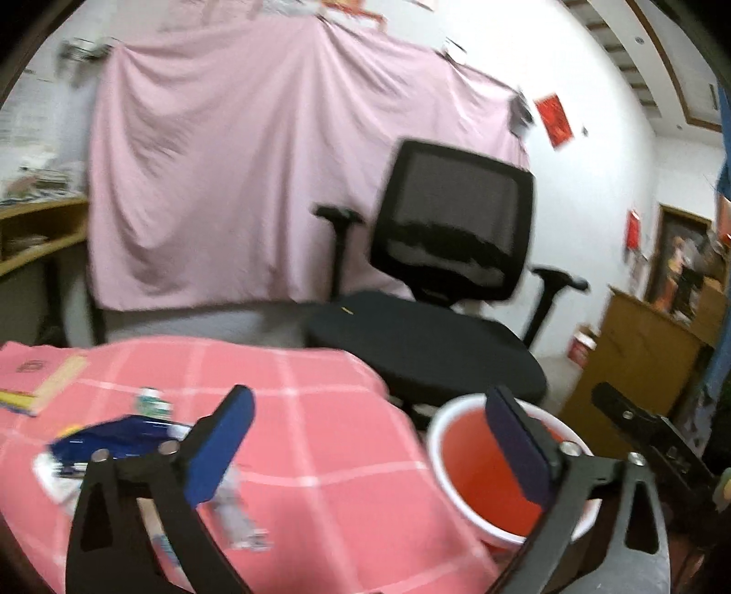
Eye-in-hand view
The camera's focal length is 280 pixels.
Is there a black office chair in this image? Reply YES or NO.
YES.
What's the z-distance of the spot at pixel (494, 395) from the camera? Answer in a sentence.
The range from the camera to the spot at pixel (494, 395) is 0.098 m.
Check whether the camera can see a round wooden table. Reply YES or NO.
NO.
Find the small green-and-white packet. Give the pixel, then the depth in meters. It may not be in the frame, in which case answer 'unknown'.
(153, 405), 0.192 m
Need depth of the spot at pixel (391, 83) from the camera. Answer in a sentence.
Relative to the camera, the spot at pixel (391, 83) sits at a depth of 0.836 m.
